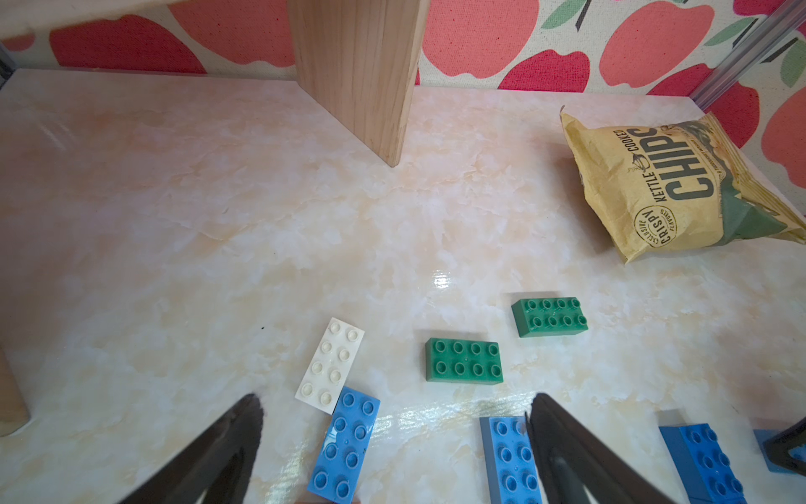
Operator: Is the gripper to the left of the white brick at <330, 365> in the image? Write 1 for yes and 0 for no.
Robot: 0
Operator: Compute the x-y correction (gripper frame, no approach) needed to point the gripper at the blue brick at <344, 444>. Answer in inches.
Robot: In the tool frame, pointing the fingers straight at the blue brick at <344, 444> calls for a shift of 1.5 inches to the left and 4.8 inches down.
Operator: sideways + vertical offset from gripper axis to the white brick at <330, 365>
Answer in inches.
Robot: Move the gripper 2.2 inches to the left and 3.7 inches down.
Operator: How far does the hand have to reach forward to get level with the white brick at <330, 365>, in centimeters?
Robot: Roughly 10.0 centimeters.
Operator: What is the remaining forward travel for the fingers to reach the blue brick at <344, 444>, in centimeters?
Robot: 5.9 centimeters from the fingertips.
